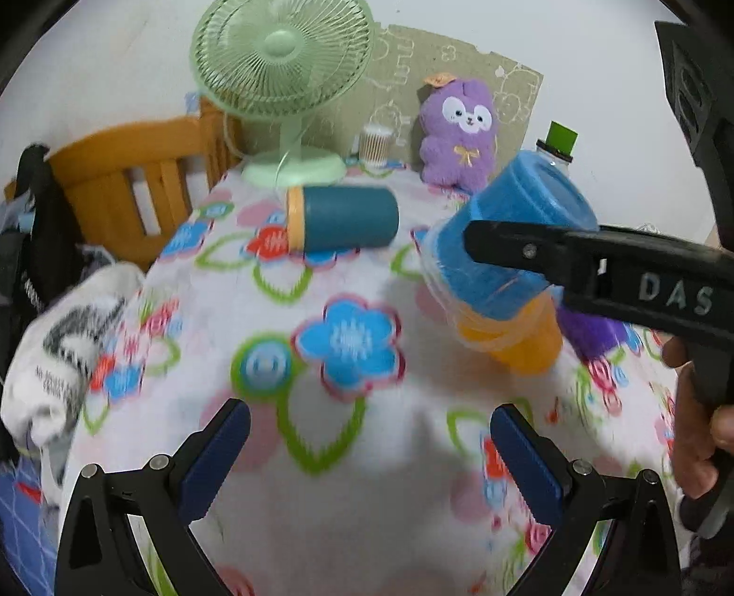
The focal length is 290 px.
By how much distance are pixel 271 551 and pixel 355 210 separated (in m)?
0.28

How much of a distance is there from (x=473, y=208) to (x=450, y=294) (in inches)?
1.81

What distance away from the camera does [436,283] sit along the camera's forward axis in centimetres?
15.3

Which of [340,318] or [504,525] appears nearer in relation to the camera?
[504,525]

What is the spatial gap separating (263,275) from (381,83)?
0.42m

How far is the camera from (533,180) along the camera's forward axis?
95 mm

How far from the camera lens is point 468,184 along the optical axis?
1.493ft

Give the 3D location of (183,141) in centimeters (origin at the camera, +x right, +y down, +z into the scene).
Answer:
(-35.1, -30.9, 41.5)

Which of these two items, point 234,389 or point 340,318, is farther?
point 340,318

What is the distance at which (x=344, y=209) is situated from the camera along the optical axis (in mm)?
263

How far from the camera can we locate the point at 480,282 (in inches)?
5.09

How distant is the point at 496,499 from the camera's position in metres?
0.14

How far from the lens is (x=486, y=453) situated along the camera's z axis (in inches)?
6.45

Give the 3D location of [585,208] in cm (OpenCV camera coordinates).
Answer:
(10.5, -4.6, 10.5)

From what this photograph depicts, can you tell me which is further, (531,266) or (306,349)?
(306,349)

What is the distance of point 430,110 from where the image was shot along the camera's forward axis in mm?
408

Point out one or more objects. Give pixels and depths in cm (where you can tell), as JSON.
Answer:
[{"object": "purple cup", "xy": [592, 330], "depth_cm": 21.3}, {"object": "cotton-swab jar", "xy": [375, 143], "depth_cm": 46.1}, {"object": "orange cup", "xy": [517, 335], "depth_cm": 15.7}, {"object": "wooden chair", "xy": [131, 179]}, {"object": "green fan", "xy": [280, 75]}, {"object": "purple plush", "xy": [460, 131], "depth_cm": 40.1}]

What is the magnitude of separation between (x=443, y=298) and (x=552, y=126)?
451 millimetres
